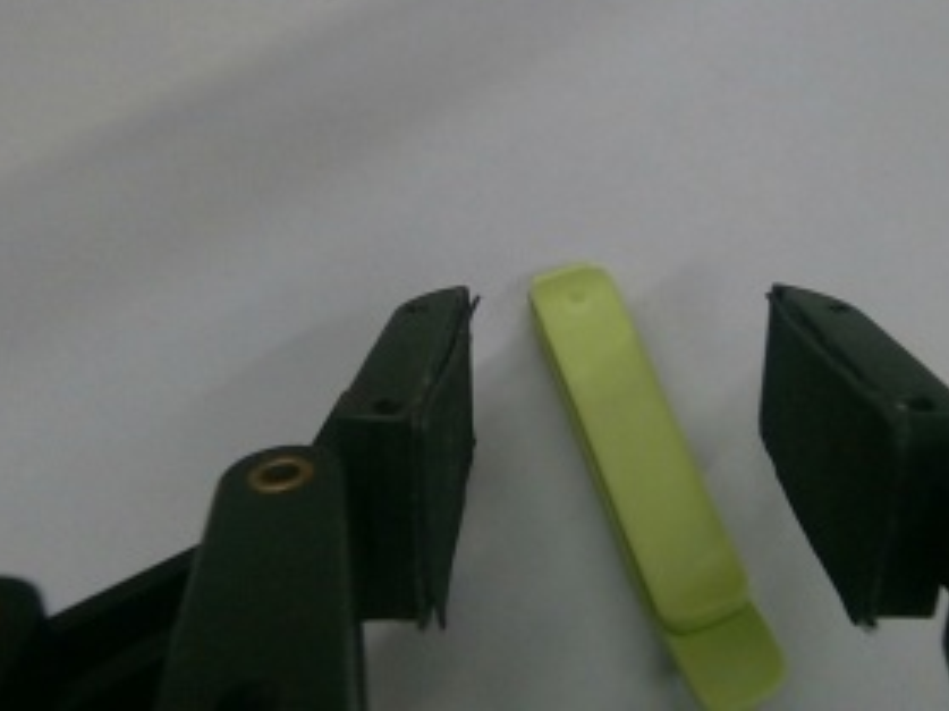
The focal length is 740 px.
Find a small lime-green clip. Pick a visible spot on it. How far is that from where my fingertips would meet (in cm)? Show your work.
Where the fingertips would meet: pixel (607, 352), depth ≈ 11.4 cm
Small lime-green clip: pixel (641, 464), depth ≈ 10.6 cm
Ahead = object depth − fingertip depth = 10.6 − 11.4 = -0.8 cm
Right of the fingertips ≈ 0.4 cm
Down from the fingertips ≈ 1.6 cm
Total distance = √(ahead² + right² + down²) = √((-0.8)² + 0.4² + 1.6²) = 1.8 cm
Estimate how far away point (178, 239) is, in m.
0.128
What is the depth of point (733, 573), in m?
0.099
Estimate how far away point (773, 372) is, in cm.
9.6
